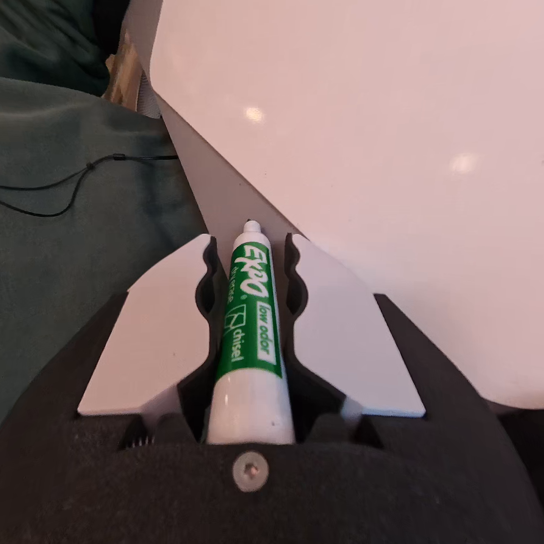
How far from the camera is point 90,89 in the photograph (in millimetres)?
383

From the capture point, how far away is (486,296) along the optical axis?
9.5 cm

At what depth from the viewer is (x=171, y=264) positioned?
0.341 ft

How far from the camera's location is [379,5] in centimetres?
10.9

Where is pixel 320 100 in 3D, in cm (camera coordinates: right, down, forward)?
(2.0, -7.5, 13.0)

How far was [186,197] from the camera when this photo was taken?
22.9 centimetres

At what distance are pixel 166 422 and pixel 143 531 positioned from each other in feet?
0.058

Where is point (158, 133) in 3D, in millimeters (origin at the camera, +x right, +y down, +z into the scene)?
(-103, -125, 260)

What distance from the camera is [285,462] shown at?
5.3 cm

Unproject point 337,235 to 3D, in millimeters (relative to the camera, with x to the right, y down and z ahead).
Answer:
(27, -16, 129)

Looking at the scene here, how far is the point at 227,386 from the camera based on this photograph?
0.067 metres

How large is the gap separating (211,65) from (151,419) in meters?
0.201

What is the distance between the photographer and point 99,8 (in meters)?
0.289

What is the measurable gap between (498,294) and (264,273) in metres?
0.069

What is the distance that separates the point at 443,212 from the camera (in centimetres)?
10.1
